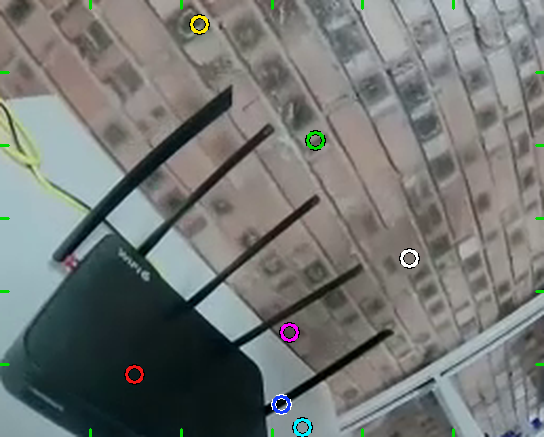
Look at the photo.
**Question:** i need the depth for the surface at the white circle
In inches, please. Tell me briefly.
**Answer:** The camera is 24.2 in from the surface at the white circle.

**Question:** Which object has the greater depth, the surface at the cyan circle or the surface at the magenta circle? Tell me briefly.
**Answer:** the surface at the magenta circle

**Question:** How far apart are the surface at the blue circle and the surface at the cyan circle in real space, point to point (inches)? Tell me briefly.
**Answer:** Around 7.0 in.

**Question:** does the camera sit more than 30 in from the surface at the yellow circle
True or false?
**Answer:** false

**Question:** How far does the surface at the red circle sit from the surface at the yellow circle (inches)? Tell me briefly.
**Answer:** The distance is about 18.1 in.

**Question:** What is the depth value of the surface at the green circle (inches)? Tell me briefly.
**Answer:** 20.6 in, roughly.

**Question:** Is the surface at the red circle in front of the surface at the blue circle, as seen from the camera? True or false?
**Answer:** true

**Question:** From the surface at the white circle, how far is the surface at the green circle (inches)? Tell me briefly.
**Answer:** Approximately 12.3 in.

